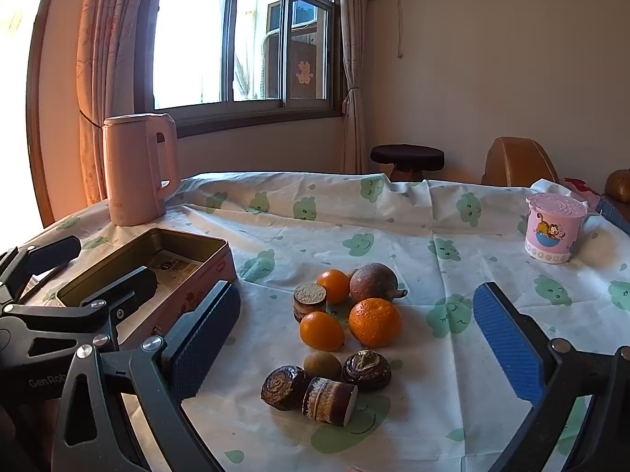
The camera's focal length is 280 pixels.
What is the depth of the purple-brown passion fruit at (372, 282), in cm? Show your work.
Actual span ~ 4.8 cm
Endpoints: (349, 284), (397, 281)
Apparent span = sqrt((397 - 349)**2 + (284 - 281)**2) = 48 px
Distance = focal length * actual span / apparent span = 280 * 4.8 / 48 = 28.0 cm
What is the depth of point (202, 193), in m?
0.521
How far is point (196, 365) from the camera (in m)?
0.068
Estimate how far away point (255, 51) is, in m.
1.610
